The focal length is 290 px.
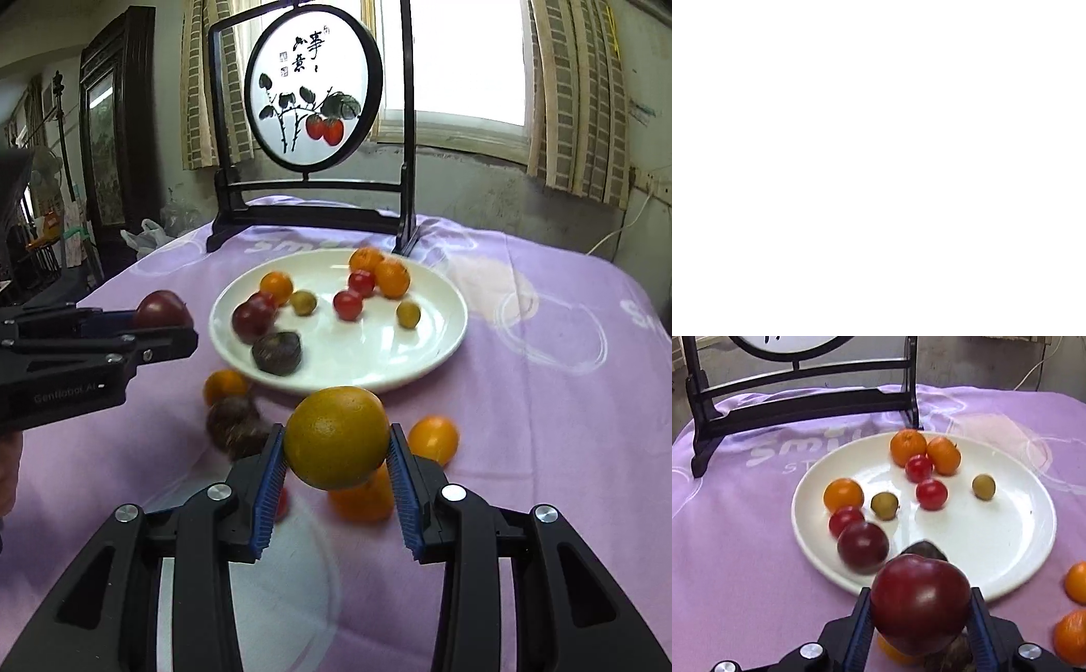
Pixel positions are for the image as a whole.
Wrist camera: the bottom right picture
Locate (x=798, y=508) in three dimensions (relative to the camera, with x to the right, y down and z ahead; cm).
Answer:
(-7.5, 0.3, 26.8)

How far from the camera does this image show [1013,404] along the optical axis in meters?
0.492

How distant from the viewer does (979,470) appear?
0.339 meters

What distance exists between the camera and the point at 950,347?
3.111 ft

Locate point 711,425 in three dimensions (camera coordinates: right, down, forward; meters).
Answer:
(-0.283, -0.133, 0.419)

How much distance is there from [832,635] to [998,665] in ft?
0.177

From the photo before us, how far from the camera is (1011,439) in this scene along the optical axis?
40.0cm

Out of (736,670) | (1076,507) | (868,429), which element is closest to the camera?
(736,670)

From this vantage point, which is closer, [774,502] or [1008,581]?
[1008,581]

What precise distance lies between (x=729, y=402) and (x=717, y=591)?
458 mm

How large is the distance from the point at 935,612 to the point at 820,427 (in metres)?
0.411

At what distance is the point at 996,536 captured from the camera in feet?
0.858

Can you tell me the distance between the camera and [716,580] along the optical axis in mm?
240

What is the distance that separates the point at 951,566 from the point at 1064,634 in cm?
13.8

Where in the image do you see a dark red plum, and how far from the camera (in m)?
(921, 603), 0.094 m

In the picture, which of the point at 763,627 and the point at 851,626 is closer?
the point at 851,626

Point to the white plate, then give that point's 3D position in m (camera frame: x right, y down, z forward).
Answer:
(999, 539), at (0.113, 0.032, 0.259)

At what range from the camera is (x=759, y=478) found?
35.4 cm

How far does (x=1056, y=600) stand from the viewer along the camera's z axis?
0.208 meters
